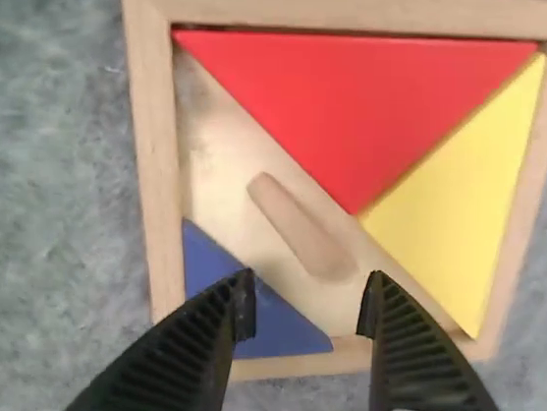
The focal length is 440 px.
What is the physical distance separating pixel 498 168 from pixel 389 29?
2.28 inches

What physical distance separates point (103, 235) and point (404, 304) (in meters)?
0.090

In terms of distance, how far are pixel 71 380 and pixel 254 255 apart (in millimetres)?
79

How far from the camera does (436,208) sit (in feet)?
0.472

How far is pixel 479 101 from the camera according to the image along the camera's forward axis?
0.131 meters

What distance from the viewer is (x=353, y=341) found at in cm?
16.5

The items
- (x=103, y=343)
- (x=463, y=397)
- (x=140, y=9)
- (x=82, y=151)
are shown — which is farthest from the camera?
(x=103, y=343)

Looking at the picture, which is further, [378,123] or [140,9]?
[378,123]

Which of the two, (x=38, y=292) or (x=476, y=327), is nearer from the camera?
(x=38, y=292)

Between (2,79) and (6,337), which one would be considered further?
(6,337)

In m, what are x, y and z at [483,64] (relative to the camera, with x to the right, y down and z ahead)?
(0.059, -0.040, 0.126)

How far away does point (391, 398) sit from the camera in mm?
82

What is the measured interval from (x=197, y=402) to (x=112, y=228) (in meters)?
0.071

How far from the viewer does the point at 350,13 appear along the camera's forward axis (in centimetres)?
11.4

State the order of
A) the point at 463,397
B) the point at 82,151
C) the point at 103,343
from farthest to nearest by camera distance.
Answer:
1. the point at 103,343
2. the point at 82,151
3. the point at 463,397

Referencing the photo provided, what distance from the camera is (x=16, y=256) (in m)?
0.135

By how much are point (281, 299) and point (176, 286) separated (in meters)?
0.036

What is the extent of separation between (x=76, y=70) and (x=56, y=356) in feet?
0.313

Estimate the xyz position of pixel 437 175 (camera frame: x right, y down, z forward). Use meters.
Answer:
(0.051, -0.009, 0.139)

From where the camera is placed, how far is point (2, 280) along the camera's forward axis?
13.8 centimetres

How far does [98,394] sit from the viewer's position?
3.21 inches

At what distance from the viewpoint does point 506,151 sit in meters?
0.139

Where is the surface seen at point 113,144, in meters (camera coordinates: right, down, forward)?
(-0.046, -0.017, 0.128)
